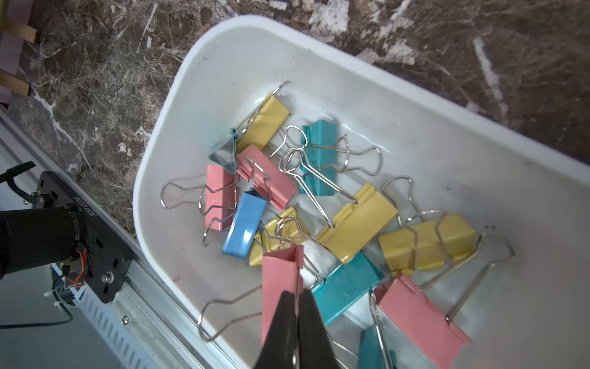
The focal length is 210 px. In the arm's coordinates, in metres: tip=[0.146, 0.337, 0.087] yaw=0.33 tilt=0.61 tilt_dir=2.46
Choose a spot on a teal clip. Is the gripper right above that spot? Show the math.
Teal clip: at (353, 278)
Going straight down, the gripper lands at: (326, 258)
Gap right in the picture ~ 0.022 m
Gap up in the picture ~ -0.007 m
Picture right, in the arm's axes = (cos(yaw), sin(yaw)) = (cos(0.33), sin(0.33)) = (0.946, 0.324)
Picture up, in the arm's axes = (-sin(yaw), cos(yaw)) = (-0.324, 0.946)
Move = gap right * picture right + gap up * picture up = 0.022 * (0.946, 0.324) + (-0.007) * (-0.324, 0.946) = (0.023, 0.001) m
Goal = tip + move = (0.146, 0.337) + (0.023, 0.001) = (0.169, 0.338) m
Length of the move = sqrt(0.023**2 + 0.001**2) = 0.023 m
Lined up (within 0.02 m)? 0.023 >= 0.02, so no
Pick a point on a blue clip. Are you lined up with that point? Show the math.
Blue clip: at (253, 203)
Going straight down, the gripper lands at: (326, 258)
Gap right in the picture ~ -0.052 m
Gap up in the picture ~ 0.041 m
Picture right, in the arm's axes = (cos(yaw), sin(yaw)) = (cos(0.33), sin(0.33)) = (0.946, 0.324)
Picture up, in the arm's axes = (-sin(yaw), cos(yaw)) = (-0.324, 0.946)
Move = gap right * picture right + gap up * picture up = -0.052 * (0.946, 0.324) + 0.041 * (-0.324, 0.946) = (-0.062, 0.022) m
Goal = tip + move = (0.146, 0.337) + (-0.062, 0.022) = (0.084, 0.359) m
Length of the move = sqrt((-0.062)**2 + 0.022**2) = 0.066 m
Lined up (within 0.02 m)? 0.066 >= 0.02, so no
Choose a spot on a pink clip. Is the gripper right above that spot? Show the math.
Pink clip: at (271, 180)
Going straight down, the gripper lands at: (326, 258)
Gap right in the picture ~ -0.035 m
Gap up in the picture ~ 0.058 m
Picture right, in the arm's axes = (cos(yaw), sin(yaw)) = (cos(0.33), sin(0.33)) = (0.946, 0.324)
Picture up, in the arm's axes = (-sin(yaw), cos(yaw)) = (-0.324, 0.946)
Move = gap right * picture right + gap up * picture up = -0.035 * (0.946, 0.324) + 0.058 * (-0.324, 0.946) = (-0.052, 0.044) m
Goal = tip + move = (0.146, 0.337) + (-0.052, 0.044) = (0.094, 0.381) m
Length of the move = sqrt((-0.052)**2 + 0.044**2) = 0.068 m
Lined up (within 0.02 m)? 0.068 >= 0.02, so no
